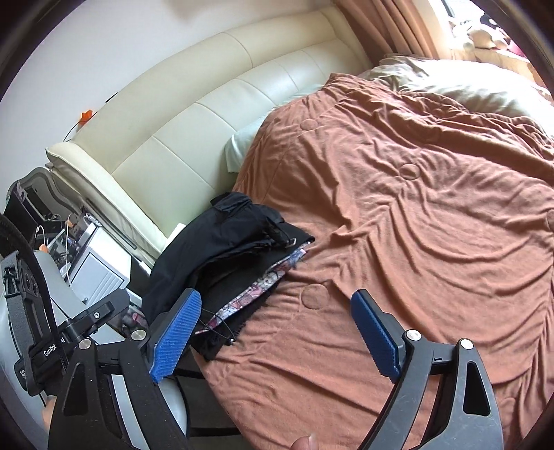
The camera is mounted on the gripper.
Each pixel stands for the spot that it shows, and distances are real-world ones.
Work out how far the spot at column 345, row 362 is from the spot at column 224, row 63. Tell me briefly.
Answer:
Best guess: 119.0 centimeters.
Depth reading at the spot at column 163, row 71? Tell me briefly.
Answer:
Roughly 65.6 centimeters from the viewpoint.
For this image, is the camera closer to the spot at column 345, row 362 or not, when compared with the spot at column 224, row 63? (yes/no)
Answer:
yes
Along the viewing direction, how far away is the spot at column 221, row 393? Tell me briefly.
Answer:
Its depth is about 34.4 centimeters.
